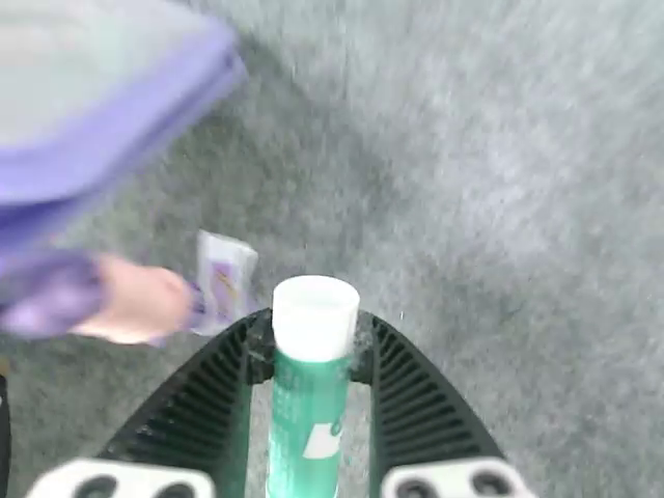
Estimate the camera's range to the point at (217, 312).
Maybe 0.230 metres.
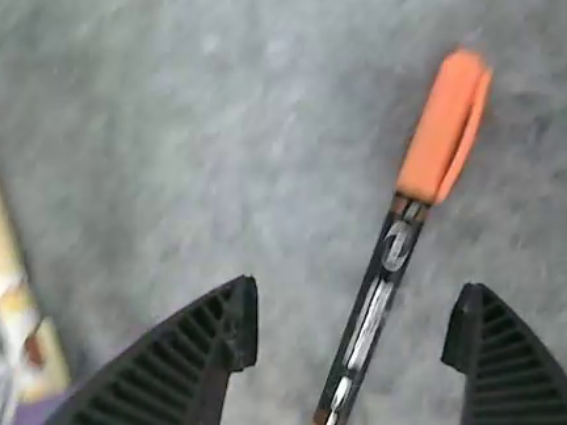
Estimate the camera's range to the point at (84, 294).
Maybe 0.204 metres.
